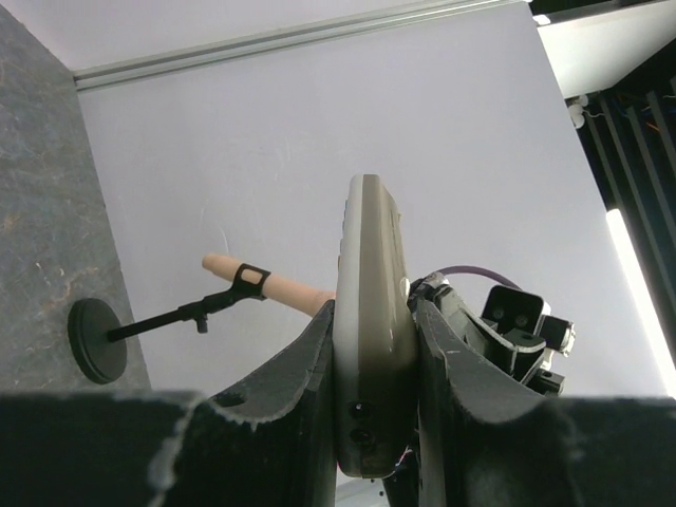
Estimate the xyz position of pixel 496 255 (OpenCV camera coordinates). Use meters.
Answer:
(0.321, 0.003, 0.887)

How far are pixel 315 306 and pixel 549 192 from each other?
59.3 centimetres

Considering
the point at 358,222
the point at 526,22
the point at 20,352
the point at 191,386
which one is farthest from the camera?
the point at 526,22

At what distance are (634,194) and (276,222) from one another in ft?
6.897

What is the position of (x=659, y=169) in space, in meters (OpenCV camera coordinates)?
(1.559, -0.409, 2.039)

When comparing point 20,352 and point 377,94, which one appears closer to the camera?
point 20,352

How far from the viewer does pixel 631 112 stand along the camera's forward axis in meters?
2.150

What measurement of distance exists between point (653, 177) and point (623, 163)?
202 millimetres

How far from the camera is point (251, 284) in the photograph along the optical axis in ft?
2.083

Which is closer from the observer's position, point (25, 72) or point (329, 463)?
point (329, 463)

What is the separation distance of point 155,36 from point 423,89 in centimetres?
51.3

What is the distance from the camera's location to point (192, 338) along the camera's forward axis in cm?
85.1

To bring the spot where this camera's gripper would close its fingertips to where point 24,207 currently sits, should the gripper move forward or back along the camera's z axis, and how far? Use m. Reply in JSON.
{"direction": "forward", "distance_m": 0.423}

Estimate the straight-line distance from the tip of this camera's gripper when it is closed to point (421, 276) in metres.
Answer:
0.742

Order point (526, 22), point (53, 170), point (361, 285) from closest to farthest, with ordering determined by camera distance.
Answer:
point (361, 285) → point (53, 170) → point (526, 22)

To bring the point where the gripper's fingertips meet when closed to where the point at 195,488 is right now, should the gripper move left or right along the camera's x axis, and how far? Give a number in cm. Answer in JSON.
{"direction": "left", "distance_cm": 2.6}

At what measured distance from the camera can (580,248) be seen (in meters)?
0.890

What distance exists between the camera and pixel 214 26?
34.34 inches

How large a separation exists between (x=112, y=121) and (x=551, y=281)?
90.9 centimetres

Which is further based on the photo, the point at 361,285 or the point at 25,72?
the point at 25,72

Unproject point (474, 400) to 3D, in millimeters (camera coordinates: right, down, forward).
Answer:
(22, 24, 72)

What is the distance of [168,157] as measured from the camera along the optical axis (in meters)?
0.899

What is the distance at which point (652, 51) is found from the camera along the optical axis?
1919mm

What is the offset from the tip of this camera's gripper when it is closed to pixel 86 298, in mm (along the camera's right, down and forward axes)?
(-345, 40, 489)

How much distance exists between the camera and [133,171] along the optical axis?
0.892 m

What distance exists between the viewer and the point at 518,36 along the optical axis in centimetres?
95.8

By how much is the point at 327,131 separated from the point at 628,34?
1.574 metres
